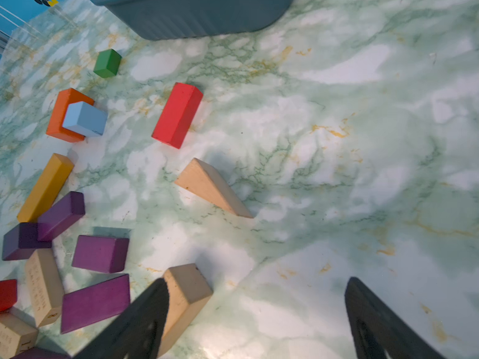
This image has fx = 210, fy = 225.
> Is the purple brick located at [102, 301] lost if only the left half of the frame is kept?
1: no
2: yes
1
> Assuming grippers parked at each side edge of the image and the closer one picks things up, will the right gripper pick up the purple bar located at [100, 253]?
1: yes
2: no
2
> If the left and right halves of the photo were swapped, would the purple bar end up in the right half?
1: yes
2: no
1
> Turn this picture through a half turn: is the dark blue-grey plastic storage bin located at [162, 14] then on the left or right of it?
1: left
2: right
2
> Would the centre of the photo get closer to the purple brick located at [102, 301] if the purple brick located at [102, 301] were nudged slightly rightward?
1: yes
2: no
1
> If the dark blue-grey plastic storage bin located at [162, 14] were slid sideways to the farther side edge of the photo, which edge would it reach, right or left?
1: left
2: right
2
